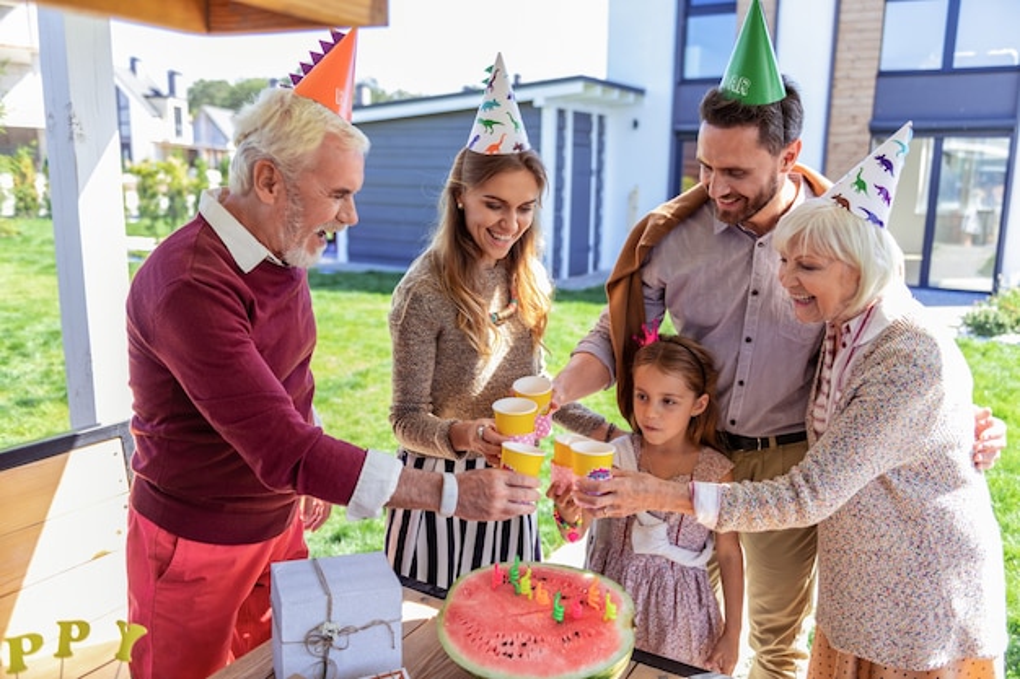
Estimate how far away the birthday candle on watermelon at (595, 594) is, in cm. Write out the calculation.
Edge pixels: (595, 578), (596, 610)
Real size ≈ 7.3 cm
Size in pixels = √((596 - 595)² + (610 - 578)²) = 32 px
Focal length ≈ 830 px
Distance = focal length · real size / size in pixels = 830 · 7.3 / 32 = 189.3 cm
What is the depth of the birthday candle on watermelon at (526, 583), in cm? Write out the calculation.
Edge pixels: (527, 567), (528, 598)
Real size ≈ 7.0 cm
Size in pixels = √((528 - 527)² + (598 - 567)²) = 31 px
Distance = focal length · real size / size in pixels = 830 · 7.0 / 31 = 187.4 cm
